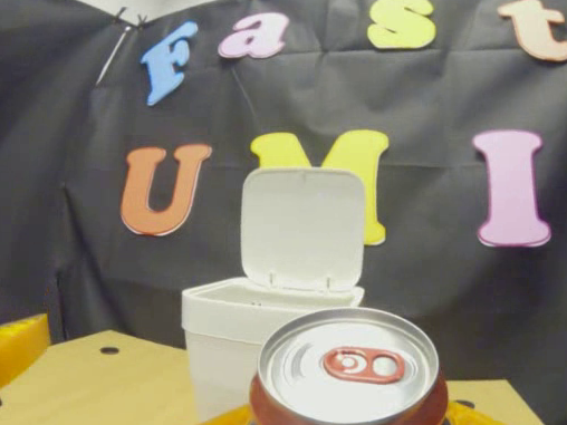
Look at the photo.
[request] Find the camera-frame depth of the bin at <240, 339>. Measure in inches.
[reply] 14 in
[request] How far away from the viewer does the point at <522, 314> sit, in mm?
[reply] 609 mm
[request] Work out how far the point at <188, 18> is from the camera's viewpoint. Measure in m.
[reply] 1.15 m
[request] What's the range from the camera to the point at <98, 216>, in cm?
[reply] 104 cm
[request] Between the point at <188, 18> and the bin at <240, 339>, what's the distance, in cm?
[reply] 132 cm
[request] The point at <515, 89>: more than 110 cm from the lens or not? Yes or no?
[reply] no
